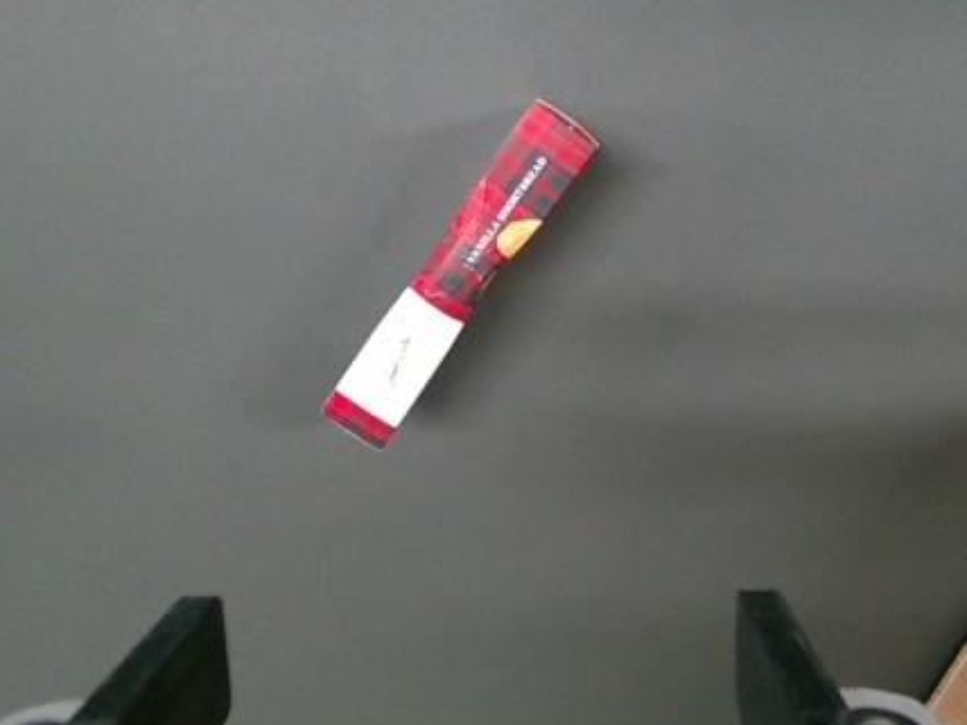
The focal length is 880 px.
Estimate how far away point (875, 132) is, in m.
0.541
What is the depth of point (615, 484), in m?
0.594
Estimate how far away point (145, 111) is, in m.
0.533
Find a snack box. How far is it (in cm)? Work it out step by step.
Position in the image: (462, 269)
Endpoints: (350, 432), (570, 118)
Apparent size = sqrt((570 - 350)^2 + (432 - 118)^2) = 383 px
Real size ≈ 21.5 cm
Distance from the camera = focal length * real size / apparent size = 880 * 21.5 / 383 = 49.4 cm
